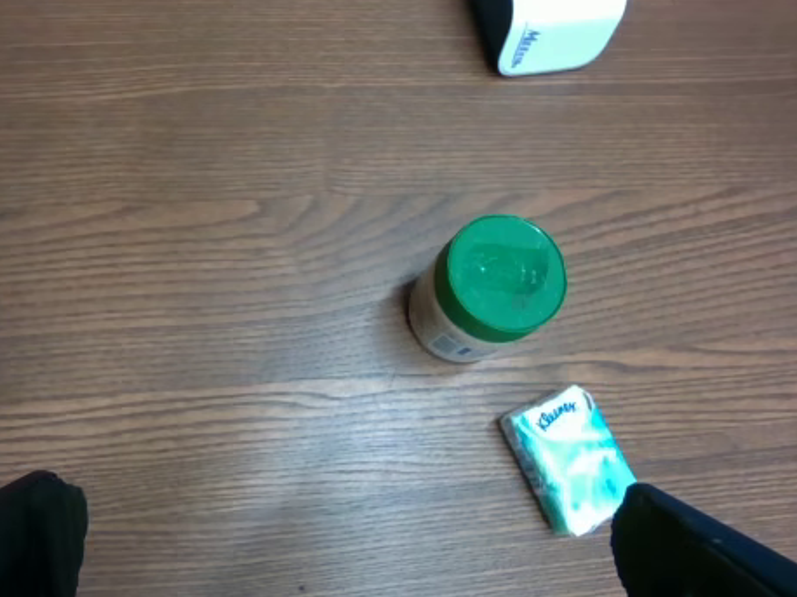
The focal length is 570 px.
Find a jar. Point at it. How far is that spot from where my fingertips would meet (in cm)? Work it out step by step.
Where the fingertips would meet: at (341, 506), depth: about 9.5 cm
Jar: at (489, 289), depth: about 28.6 cm
Forward = object depth - fingertip depth = 28.6 - 9.5 = 19.1 cm
Right of the fingertips: about 7.3 cm
Down from the fingertips: about -4.2 cm
Distance = sqrt(forward^2 + right^2 + down^2) = sqrt(19.1^2 + 7.3^2 + (-4.2)^2) = 20.9 cm
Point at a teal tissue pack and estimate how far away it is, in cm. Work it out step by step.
Location: (575, 467)
Edges: (542, 402), (603, 521)
Size in the image = sqrt((603 - 542)^2 + (521 - 402)^2) = 134 px
Actual size: about 7.4 cm
Depth = focal length * actual size / size in the image = 570 * 7.4 / 134 = 31.5 cm
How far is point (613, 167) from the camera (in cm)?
42.0
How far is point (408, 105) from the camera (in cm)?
41.2
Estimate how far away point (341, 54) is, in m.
0.417
